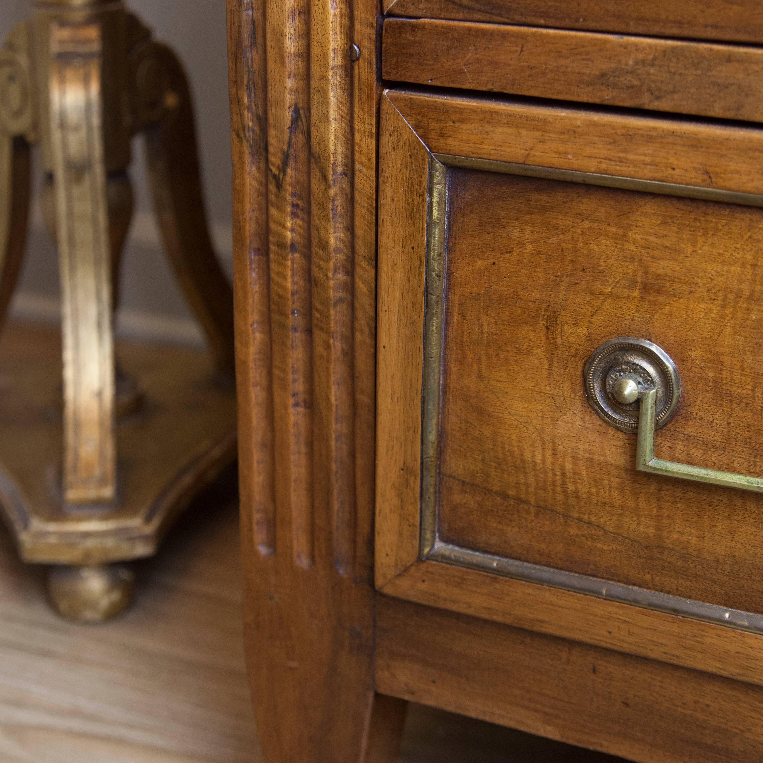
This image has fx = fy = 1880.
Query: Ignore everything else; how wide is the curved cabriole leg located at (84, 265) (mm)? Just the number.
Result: 25
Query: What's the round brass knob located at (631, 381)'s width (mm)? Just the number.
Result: 39
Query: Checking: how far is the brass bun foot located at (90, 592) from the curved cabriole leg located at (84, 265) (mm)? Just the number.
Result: 178
